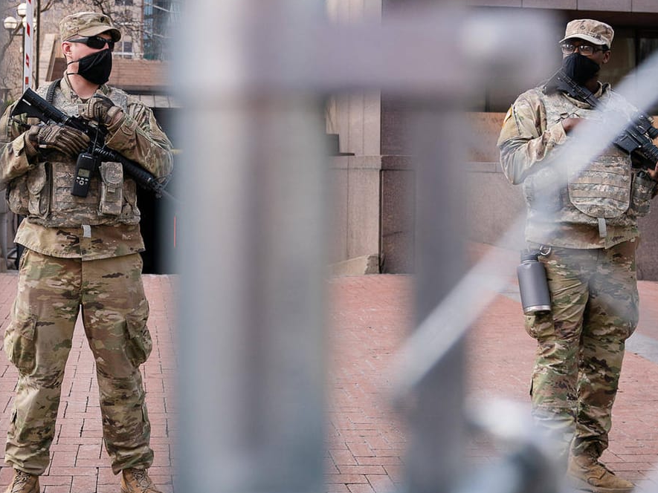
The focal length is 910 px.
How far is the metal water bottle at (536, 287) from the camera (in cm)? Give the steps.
Edge pixels: (527, 252), (538, 313)
Physical size: about 24.9 cm
Size in the image = sqrt((538 - 527)^2 + (313 - 252)^2) = 62 px
Depth = focal length * physical size / size in the image = 910 * 24.9 / 62 = 365.5 cm
